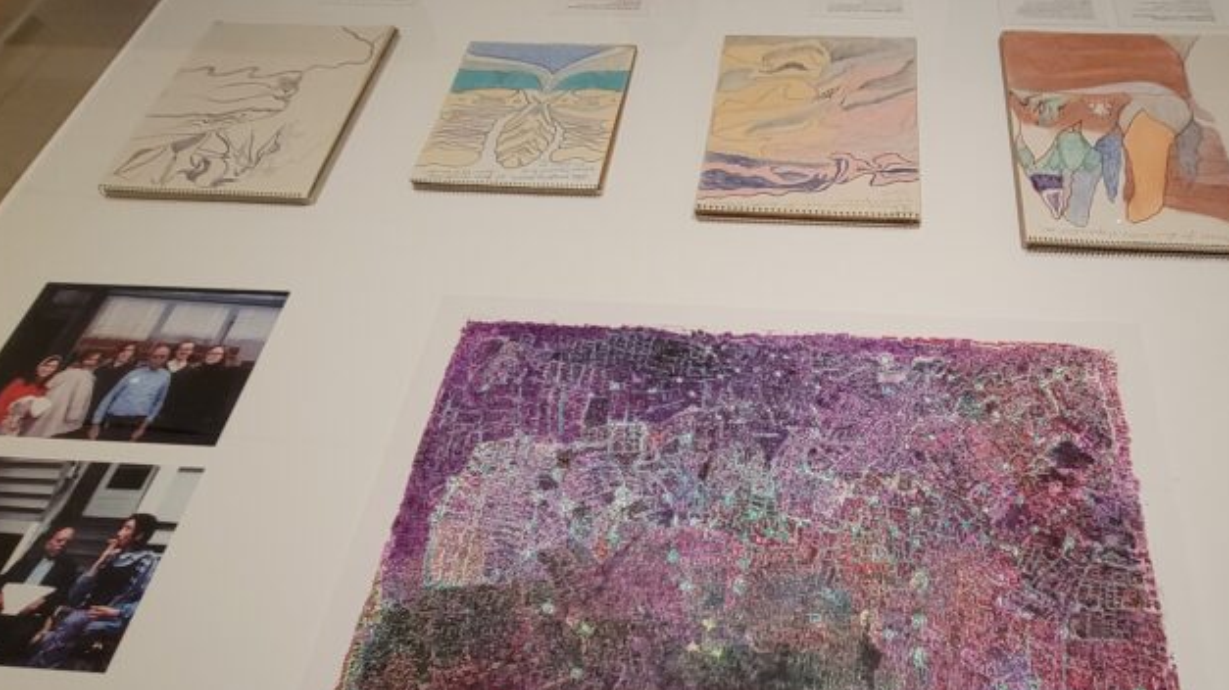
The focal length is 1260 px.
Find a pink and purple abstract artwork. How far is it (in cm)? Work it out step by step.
Pixel: (769, 620)
Edge pixels: (375, 596), (1171, 659)
Apparent size = sqrt((1171 - 375)^2 + (659 - 596)^2) = 798 px
Real size ≈ 55.4 cm
Distance from the camera = focal length * real size / apparent size = 1260 * 55.4 / 798 = 87.5 cm
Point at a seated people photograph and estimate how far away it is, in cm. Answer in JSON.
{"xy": [8, 563], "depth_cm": 92.3}
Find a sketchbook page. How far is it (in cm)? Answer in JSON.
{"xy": [1147, 144], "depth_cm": 113.4}
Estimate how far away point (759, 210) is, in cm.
110.4
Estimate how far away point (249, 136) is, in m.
1.19
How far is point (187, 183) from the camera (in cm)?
115.6
